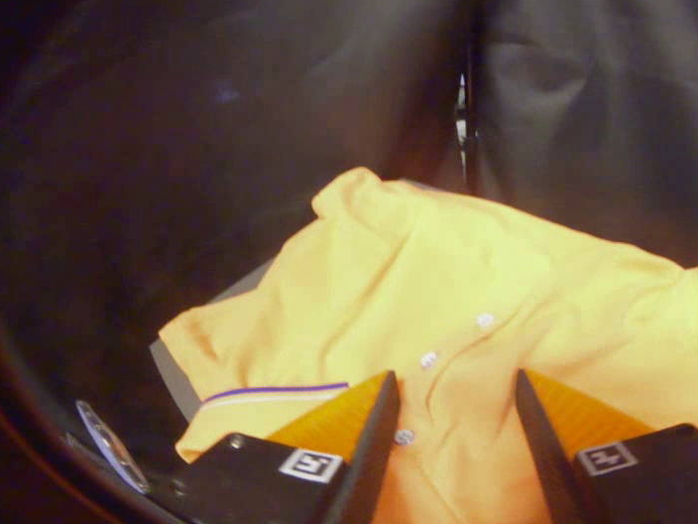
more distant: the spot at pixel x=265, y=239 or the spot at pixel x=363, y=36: The spot at pixel x=265, y=239
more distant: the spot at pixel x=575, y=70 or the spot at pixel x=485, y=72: The spot at pixel x=485, y=72
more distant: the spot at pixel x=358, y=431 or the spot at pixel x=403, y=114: The spot at pixel x=403, y=114
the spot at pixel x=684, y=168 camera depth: 23.2 centimetres
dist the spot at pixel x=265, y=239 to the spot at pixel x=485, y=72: 38.7 centimetres
